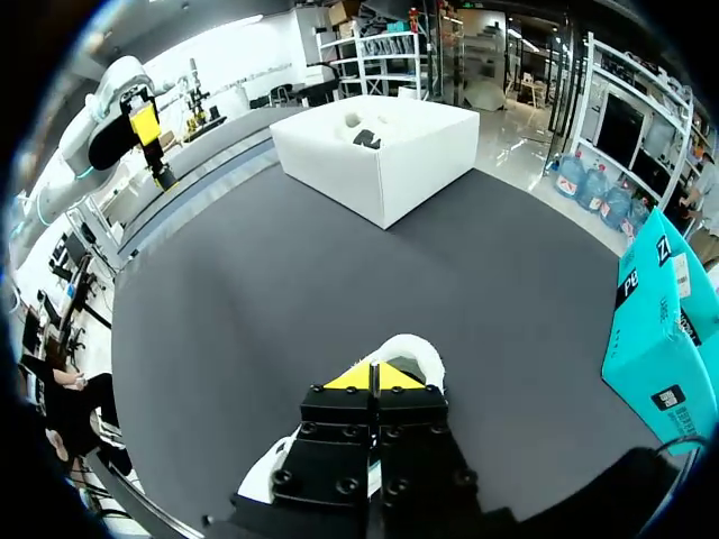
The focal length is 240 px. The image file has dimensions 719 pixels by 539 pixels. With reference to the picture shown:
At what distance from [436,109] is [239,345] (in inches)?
23.20

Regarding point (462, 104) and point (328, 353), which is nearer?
point (328, 353)

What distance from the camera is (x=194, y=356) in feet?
0.89

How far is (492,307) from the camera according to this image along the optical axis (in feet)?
0.92

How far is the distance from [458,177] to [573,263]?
295mm

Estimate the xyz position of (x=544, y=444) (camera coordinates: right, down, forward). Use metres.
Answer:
(0.193, 0.192, 0.164)

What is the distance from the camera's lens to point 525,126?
2.88m

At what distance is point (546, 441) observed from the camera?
0.17 metres

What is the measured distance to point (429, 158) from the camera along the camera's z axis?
342 millimetres

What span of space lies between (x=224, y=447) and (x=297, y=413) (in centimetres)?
12.4

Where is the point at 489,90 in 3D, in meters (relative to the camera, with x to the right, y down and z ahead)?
(2.177, -3.566, 3.064)

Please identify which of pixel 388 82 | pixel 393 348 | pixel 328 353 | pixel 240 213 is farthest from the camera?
pixel 388 82

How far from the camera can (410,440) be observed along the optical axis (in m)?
0.06

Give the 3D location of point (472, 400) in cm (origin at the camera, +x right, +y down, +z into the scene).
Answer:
(10.5, 13.5, 21.6)

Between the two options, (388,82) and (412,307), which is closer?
(412,307)

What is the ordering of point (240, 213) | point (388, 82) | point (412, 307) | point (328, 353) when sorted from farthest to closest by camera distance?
point (388, 82)
point (240, 213)
point (412, 307)
point (328, 353)

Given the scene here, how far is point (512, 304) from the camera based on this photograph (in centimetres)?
27.7

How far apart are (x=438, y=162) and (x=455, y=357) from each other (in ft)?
1.03

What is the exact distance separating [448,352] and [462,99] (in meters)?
4.53

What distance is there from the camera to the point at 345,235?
0.38 meters

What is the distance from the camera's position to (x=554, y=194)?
1651 millimetres

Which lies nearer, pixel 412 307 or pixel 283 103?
pixel 412 307

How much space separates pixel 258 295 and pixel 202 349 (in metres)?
0.13
